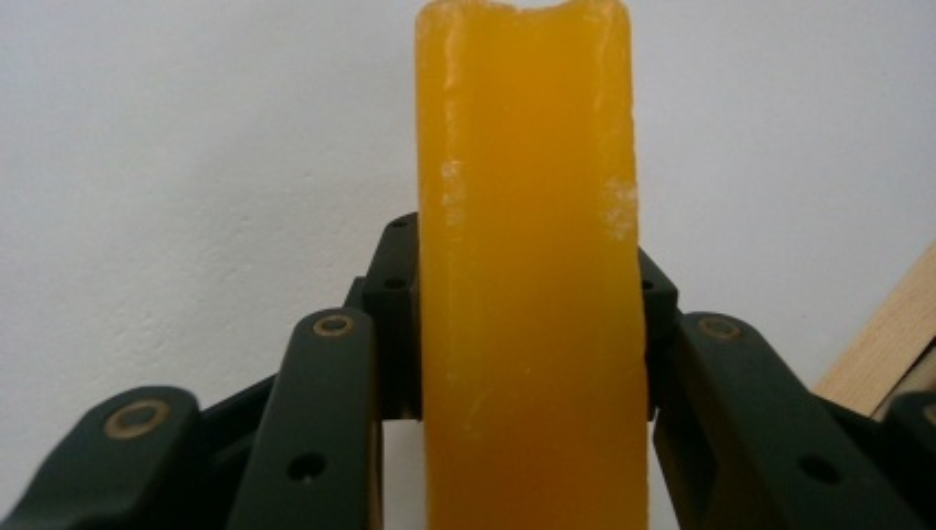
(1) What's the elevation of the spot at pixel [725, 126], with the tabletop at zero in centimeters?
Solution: Around 0.0 cm
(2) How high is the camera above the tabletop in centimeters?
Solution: Around 15.0 cm
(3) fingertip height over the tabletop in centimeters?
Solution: Around 4.4 cm
